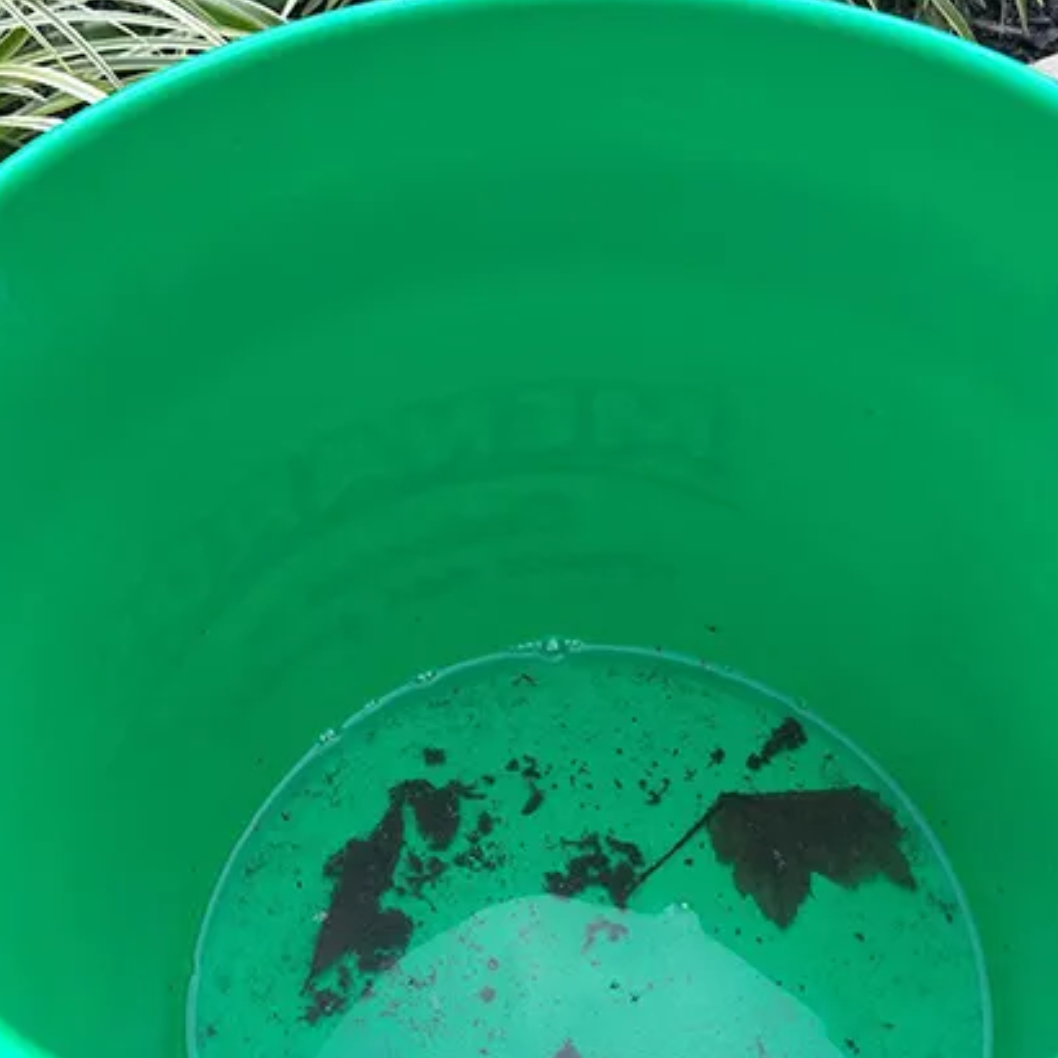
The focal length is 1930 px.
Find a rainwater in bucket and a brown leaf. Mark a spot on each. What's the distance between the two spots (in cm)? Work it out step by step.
Rainwater in bucket: at (584, 940), depth ≈ 63.8 cm
Brown leaf: at (806, 845), depth ≈ 65.1 cm
Gap in the image plane ≈ 8.1 cm
Depth gap = 65.1 − 63.8 = 1.3 cm
Distance = √(gap in the image plane² + depth gap²) = √(8.1² + 1.3²) = 8.2 cm
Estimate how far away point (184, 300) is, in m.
0.531
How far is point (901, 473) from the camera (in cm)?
58.3
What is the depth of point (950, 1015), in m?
0.612
